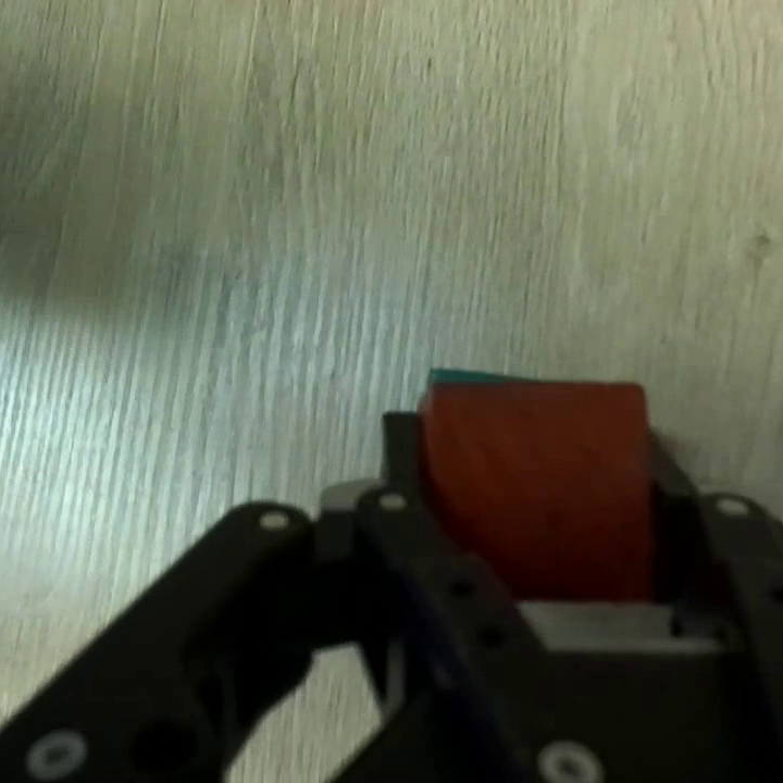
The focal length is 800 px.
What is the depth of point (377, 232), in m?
0.258
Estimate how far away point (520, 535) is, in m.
0.143
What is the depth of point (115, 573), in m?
0.258
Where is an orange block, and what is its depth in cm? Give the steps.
Pixel: (543, 491)
Opposite edges: (431, 490), (650, 490)
Size in the image = 650 - 431 = 219 px
Real size: about 3.9 cm
Depth = focal length * real size / size in the image = 800 * 3.9 / 219 = 14.2 cm
